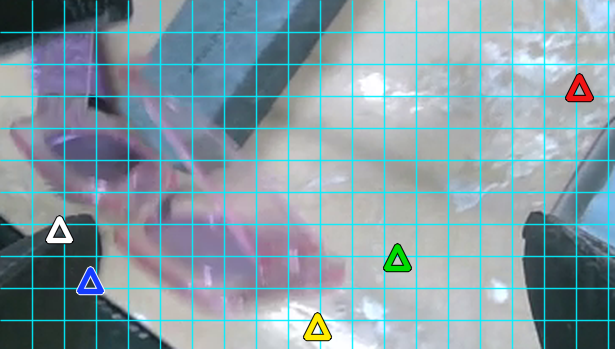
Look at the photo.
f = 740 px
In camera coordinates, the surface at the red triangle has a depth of 31.9 centimetres.
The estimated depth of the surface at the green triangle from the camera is 34.7 centimetres.
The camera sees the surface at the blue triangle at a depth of 14.6 centimetres.
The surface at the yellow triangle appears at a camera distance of 36.1 centimetres.
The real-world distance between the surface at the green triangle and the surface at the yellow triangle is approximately 5.2 centimetres.
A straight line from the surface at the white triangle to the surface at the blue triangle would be 1.6 centimetres long.
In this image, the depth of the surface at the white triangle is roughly 13.4 centimetres.
